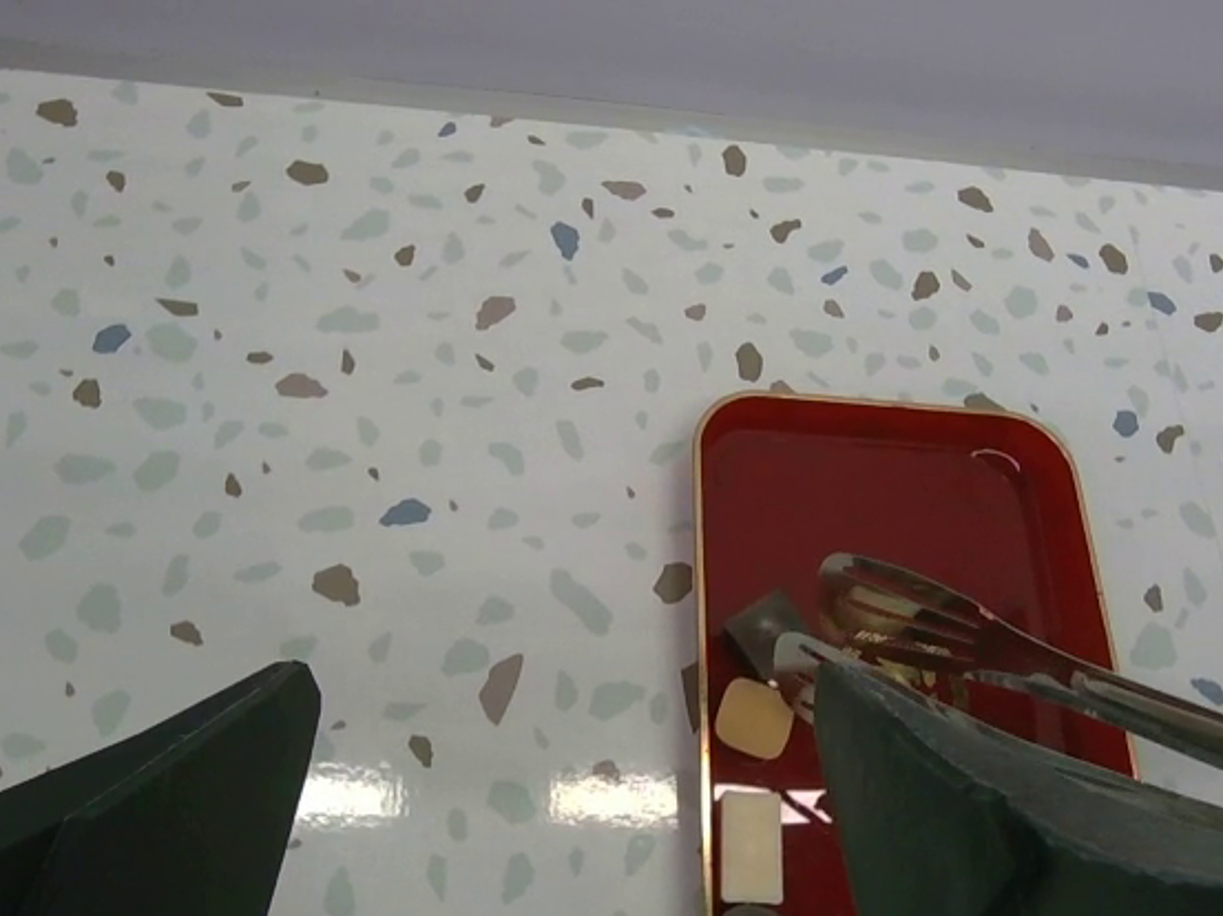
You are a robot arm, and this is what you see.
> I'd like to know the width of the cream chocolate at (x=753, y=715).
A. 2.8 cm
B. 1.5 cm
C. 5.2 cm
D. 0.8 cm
A
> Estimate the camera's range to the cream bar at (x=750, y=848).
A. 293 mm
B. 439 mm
A
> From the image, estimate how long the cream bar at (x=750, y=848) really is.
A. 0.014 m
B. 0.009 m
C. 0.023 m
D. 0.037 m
D
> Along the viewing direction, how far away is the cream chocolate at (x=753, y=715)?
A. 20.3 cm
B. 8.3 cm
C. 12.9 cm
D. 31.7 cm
D
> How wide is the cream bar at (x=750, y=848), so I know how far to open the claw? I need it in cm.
2.2 cm.
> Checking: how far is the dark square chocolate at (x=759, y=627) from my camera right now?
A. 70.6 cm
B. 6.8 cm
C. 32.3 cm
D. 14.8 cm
C
